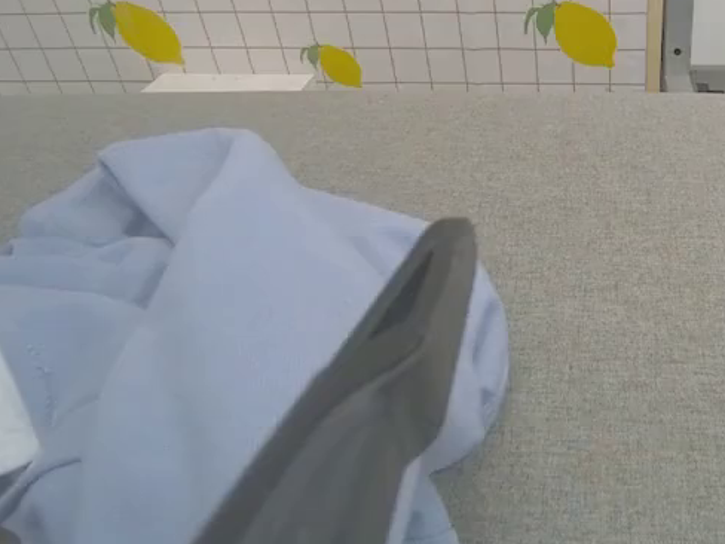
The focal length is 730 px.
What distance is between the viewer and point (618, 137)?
0.385m

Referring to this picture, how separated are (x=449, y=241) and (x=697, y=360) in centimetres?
18.6

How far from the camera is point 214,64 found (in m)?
1.088

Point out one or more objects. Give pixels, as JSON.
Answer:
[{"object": "shirt", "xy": [131, 341]}]

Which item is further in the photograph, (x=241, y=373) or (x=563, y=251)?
(x=563, y=251)

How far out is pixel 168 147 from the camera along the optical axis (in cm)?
33.7

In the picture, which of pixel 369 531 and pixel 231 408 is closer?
pixel 369 531

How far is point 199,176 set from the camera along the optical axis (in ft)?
1.057

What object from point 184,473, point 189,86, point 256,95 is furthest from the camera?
point 189,86

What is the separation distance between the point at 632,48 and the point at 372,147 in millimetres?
615

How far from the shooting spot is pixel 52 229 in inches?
13.92

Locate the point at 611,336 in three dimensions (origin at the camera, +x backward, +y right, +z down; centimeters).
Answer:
(-26.9, 9.1, 2.6)

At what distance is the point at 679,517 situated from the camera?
8.39 inches

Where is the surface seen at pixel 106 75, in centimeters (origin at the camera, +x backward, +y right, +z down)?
(-114.4, -34.5, -27.9)

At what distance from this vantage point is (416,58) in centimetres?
98.8

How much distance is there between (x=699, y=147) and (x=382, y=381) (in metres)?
0.334

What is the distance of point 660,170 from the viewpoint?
0.349m

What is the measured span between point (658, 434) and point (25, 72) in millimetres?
1146
